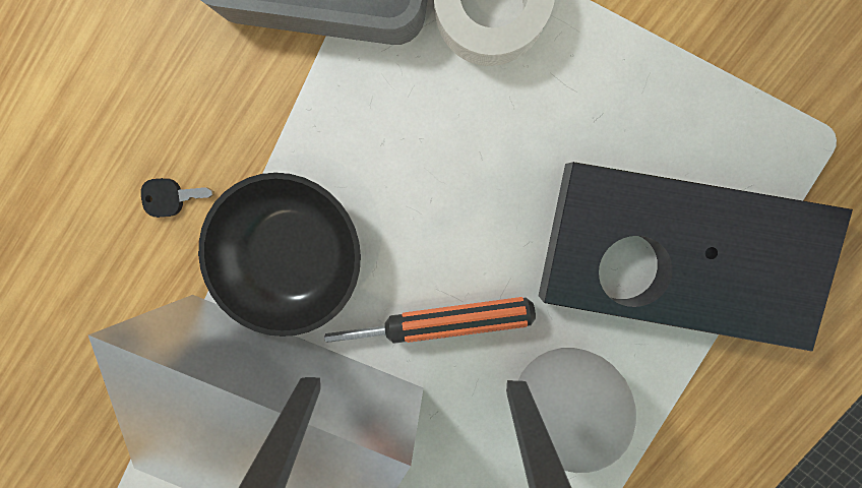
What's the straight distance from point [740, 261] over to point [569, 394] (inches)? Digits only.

4

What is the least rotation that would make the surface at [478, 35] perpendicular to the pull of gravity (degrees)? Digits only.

0

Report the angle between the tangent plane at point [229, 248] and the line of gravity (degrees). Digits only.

43

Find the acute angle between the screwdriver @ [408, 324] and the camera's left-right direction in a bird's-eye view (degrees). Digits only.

9

